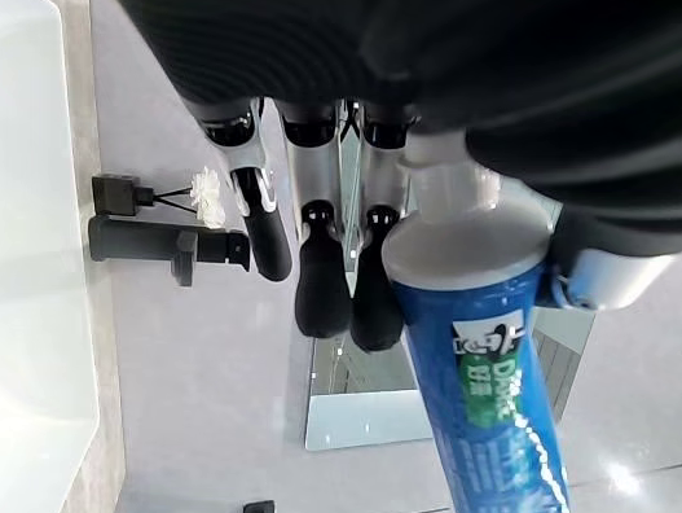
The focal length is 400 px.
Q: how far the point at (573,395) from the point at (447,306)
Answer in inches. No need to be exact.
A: 36 in.
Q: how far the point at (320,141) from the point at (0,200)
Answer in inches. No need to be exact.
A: 16 in.
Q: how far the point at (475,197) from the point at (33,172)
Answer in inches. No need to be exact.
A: 18 in.
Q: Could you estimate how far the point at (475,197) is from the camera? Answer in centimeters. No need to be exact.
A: 11 cm.
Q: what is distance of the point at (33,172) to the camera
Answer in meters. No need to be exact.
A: 0.40 m.
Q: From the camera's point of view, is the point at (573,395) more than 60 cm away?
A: Yes.
